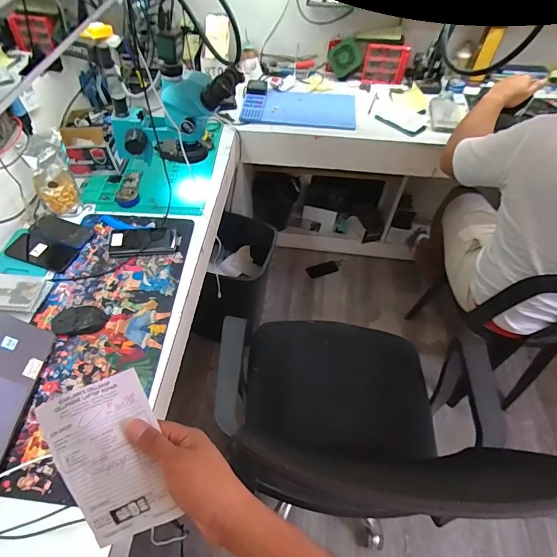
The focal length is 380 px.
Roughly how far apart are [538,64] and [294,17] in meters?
0.85

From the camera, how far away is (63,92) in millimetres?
1053

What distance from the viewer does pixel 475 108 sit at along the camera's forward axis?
3.978ft

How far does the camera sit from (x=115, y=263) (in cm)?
87.8

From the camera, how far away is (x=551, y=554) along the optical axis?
4.047ft

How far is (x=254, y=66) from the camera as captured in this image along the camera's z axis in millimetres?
1433

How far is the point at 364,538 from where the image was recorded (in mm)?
1148

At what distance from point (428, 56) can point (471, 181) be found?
549mm

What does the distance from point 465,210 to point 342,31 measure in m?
0.72

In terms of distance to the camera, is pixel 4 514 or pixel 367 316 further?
pixel 367 316

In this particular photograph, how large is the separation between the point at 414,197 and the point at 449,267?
0.58m

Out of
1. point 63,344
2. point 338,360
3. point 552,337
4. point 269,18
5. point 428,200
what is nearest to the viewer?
point 63,344

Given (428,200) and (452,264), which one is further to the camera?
(428,200)

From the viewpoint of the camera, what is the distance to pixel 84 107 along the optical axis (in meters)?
1.16

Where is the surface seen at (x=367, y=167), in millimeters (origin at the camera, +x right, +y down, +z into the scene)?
(280, -349, 1325)

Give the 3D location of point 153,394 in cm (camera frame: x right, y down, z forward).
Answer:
(-23.7, 22.0, 68.2)

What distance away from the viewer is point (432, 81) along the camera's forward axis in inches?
55.59

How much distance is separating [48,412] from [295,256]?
1640 mm

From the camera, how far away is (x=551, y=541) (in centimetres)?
126.6

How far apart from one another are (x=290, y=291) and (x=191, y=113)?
110.2 centimetres

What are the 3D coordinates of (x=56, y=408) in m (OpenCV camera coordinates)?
(-0.216, 0.126, 0.342)

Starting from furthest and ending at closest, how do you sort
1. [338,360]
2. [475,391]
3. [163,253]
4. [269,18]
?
[269,18]
[338,360]
[163,253]
[475,391]

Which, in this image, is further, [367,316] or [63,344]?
[367,316]
